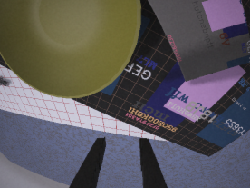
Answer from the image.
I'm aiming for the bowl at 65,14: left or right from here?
left
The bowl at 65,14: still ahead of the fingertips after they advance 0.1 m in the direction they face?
No.
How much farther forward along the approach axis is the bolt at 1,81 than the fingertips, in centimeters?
12.0
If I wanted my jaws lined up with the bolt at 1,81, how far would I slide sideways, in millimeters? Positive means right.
-252
